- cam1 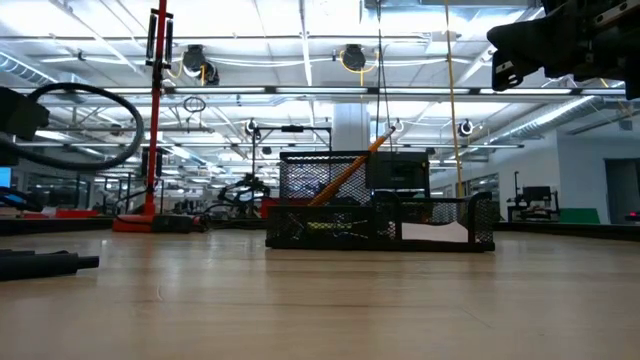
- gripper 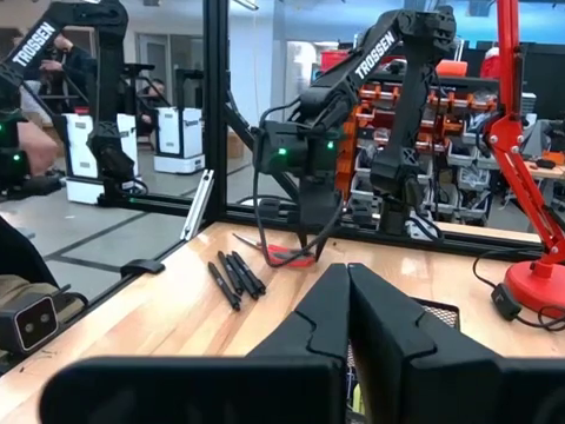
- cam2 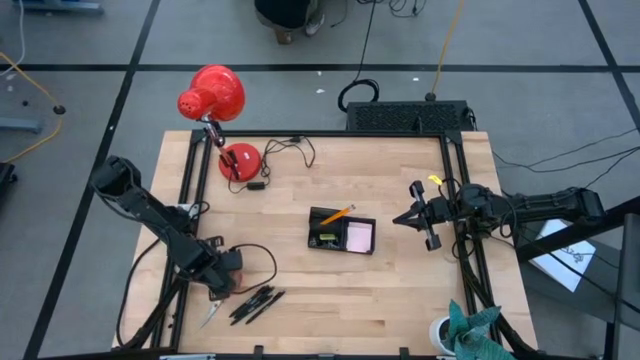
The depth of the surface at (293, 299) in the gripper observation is fifty-two centimetres.
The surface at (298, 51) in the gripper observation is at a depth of four hundred sixty-eight centimetres.
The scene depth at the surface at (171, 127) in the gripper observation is three hundred seventy-five centimetres.
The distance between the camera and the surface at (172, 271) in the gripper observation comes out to fifty-nine centimetres.
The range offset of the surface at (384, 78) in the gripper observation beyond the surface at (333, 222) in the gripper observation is one hundred seventy-one centimetres.
